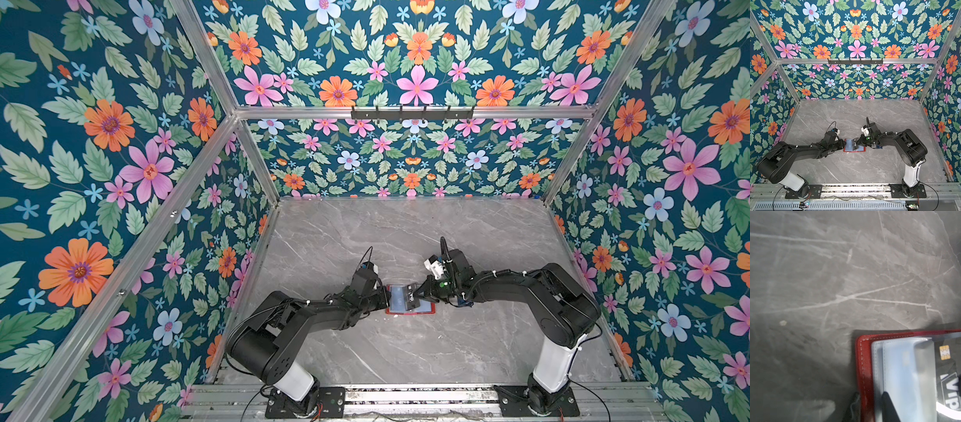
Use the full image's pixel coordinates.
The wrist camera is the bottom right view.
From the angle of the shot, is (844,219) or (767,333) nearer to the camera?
(767,333)

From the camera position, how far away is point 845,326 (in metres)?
0.093

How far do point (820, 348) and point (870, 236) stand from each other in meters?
0.082

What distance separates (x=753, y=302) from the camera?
2.99 inches

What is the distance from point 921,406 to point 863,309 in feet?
0.268

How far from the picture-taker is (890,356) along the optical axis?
3.88 inches

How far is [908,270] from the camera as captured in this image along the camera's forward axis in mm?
119

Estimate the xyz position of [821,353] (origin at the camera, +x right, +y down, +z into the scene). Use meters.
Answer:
(-0.019, 0.020, 0.086)

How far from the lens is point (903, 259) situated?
4.65 inches

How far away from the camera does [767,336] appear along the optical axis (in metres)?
0.077

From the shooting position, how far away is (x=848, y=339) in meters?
0.093

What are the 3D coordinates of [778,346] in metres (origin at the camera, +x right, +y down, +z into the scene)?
(-0.038, 0.014, 0.078)

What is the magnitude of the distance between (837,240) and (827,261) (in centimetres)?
1.5

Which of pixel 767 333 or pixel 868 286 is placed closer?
pixel 767 333

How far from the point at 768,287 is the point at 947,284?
15.6 cm

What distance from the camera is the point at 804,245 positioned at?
0.087 meters

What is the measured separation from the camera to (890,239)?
11.3 cm

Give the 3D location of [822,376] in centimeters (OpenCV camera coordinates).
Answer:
(-1.8, 3.2, 8.5)

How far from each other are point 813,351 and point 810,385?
1.7 centimetres

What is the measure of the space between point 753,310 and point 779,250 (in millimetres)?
32
